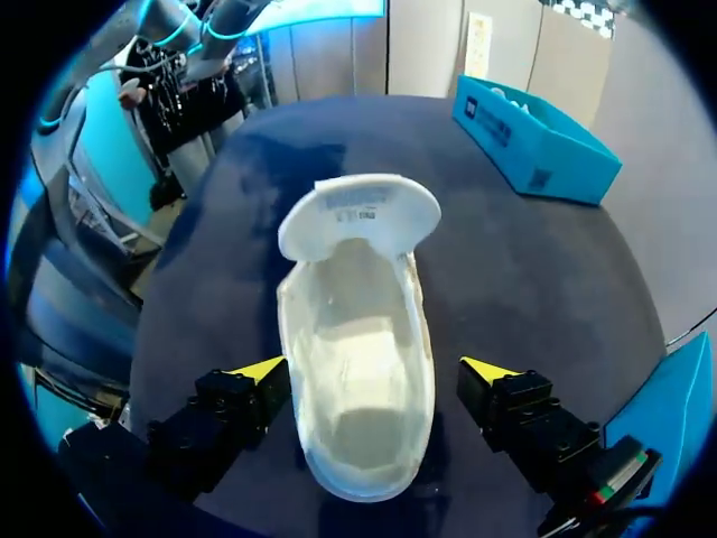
point column 512, row 188 further than 600mm from cam
No.

Check which of point column 220, row 302 and point column 273, row 204 is farther from the camera.
point column 273, row 204

Check whether point column 268, row 161 lies at a greater depth than point column 547, row 220.
Yes.

Measure point column 220, row 302 to point column 210, row 345, straight line. Measure in mm. No need to be exact. Just the number.
56

hey which is further back, point column 210, row 345 or point column 241, row 232
point column 241, row 232

Kindly provide the distance between point column 241, row 232 and point column 273, row 204. Measure in mm. No need to be exact. Just the number.
67

